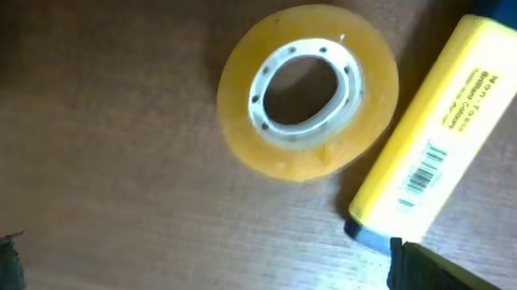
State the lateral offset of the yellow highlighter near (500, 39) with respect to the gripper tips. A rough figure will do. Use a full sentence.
To be in line with the yellow highlighter near (500, 39), the fingertips should slide 9 centimeters to the right.

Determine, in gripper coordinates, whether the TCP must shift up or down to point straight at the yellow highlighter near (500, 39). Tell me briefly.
The gripper should go up.

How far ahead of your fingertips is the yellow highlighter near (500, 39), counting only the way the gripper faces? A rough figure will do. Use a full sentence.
Along where the gripper points, the separation between its tips and the yellow highlighter near (500, 39) is 4 centimeters.

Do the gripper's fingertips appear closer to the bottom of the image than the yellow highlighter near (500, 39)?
Yes.

